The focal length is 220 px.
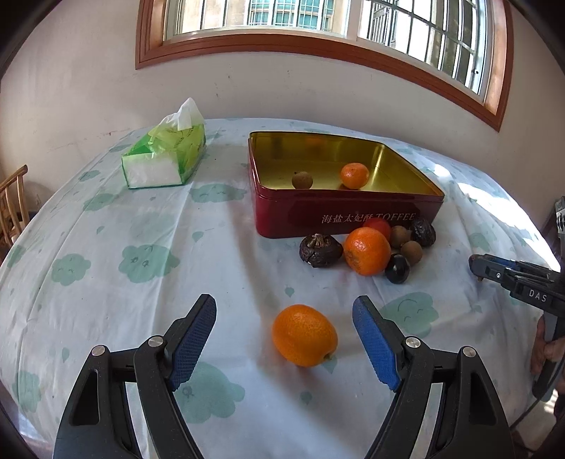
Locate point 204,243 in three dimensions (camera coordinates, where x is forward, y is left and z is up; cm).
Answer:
(19.0, 7.3, -0.4)

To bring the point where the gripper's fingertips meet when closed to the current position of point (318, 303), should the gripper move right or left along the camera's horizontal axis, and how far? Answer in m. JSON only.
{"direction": "right", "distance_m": 0.026}

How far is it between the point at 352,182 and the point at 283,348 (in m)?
0.227

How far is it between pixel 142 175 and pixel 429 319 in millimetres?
365

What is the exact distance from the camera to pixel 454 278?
0.182 metres

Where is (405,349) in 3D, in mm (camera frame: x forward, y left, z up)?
(67, -47, -43)

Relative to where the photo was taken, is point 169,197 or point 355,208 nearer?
point 355,208

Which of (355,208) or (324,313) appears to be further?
(355,208)

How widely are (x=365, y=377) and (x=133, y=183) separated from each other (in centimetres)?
34.1

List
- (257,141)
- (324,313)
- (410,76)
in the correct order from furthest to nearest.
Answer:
(410,76) > (257,141) > (324,313)

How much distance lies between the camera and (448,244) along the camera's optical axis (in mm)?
221

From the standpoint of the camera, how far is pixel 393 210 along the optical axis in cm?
20.9

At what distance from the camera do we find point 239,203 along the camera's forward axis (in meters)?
0.239

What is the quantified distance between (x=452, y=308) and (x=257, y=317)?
0.182m

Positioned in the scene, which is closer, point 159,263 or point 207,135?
point 159,263

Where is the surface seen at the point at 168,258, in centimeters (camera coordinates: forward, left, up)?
(17.2, 10.2, -1.7)

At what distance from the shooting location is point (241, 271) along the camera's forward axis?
0.564 feet

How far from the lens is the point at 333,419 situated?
95 mm

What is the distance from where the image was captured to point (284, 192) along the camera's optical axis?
0.174 metres

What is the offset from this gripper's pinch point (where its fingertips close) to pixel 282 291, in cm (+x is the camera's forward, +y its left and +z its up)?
(3.2, 0.1, -0.5)

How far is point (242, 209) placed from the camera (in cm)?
23.2

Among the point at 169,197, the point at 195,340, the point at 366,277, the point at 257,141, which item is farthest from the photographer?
the point at 257,141

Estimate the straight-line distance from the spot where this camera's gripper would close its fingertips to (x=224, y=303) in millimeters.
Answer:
49

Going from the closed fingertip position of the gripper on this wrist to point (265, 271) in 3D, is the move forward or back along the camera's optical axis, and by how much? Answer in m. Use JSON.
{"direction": "forward", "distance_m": 0.045}

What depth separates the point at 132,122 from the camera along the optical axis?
0.612 metres

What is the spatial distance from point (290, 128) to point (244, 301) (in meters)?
0.462

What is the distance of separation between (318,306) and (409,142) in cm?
80.0
